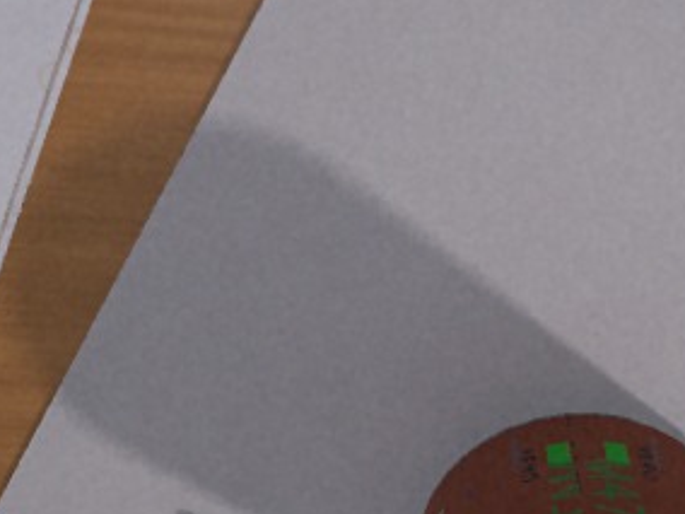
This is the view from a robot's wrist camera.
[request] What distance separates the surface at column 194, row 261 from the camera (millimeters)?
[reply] approximately 273 millimeters
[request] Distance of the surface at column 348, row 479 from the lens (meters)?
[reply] approximately 0.294 meters
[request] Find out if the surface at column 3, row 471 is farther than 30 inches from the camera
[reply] no
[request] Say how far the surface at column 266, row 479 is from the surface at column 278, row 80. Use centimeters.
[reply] approximately 8.7 centimeters
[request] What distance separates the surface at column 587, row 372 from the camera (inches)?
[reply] approximately 11.0 inches
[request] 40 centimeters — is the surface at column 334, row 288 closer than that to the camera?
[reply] yes
